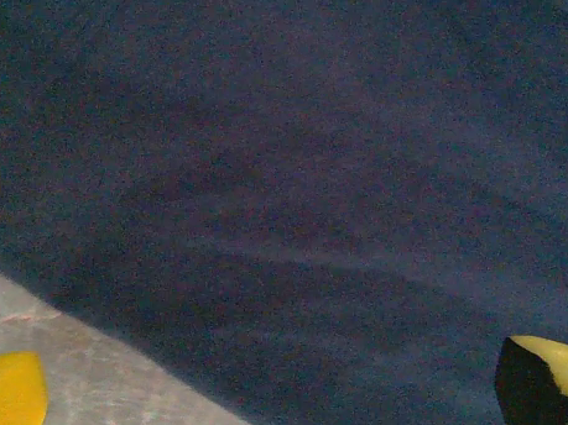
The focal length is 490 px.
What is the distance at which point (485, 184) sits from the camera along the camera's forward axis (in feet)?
0.539

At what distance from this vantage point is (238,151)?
144 millimetres

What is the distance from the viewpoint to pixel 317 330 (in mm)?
156

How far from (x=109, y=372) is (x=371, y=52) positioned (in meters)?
0.125

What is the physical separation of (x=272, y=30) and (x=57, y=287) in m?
0.098

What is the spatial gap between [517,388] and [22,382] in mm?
89

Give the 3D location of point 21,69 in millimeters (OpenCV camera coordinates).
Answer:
(-72, -39, 128)

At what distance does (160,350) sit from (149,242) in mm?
32

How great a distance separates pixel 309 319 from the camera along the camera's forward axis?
155 millimetres

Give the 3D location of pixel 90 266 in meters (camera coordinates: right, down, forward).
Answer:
(-0.055, 0.015, 0.137)

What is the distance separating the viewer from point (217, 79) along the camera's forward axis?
141 millimetres

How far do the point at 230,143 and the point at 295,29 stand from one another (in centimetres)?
4.0

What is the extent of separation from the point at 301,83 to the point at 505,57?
0.233 ft

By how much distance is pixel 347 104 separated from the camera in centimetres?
15.1

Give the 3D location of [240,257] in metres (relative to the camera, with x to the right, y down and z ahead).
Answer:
(-0.013, 0.013, 0.147)

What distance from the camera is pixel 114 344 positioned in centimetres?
14.2

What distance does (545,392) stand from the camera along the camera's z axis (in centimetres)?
8.3

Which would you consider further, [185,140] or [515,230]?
[515,230]

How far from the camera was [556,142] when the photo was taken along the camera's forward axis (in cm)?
16.9

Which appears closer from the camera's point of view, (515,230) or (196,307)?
(196,307)
